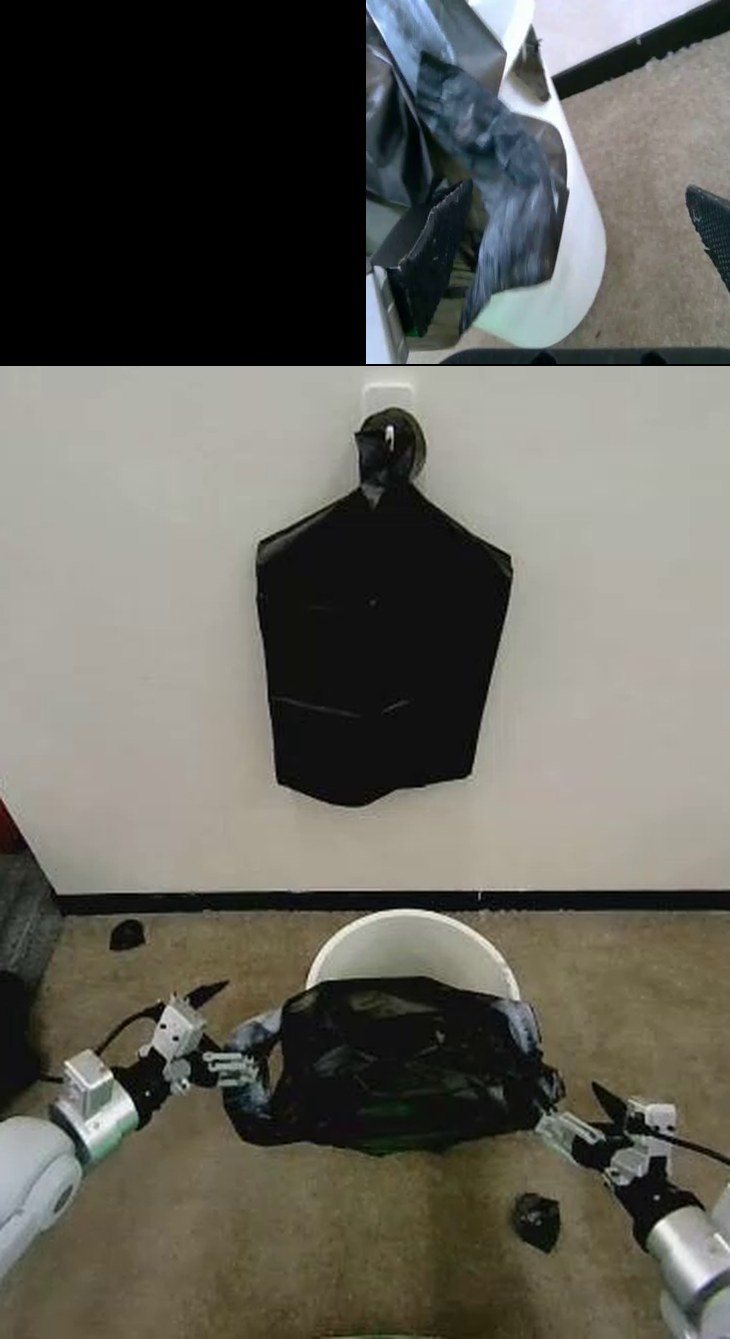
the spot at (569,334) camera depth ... 32.8 cm
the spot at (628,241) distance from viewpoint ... 35.0 cm
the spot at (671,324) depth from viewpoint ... 27.7 cm
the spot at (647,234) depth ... 34.1 cm
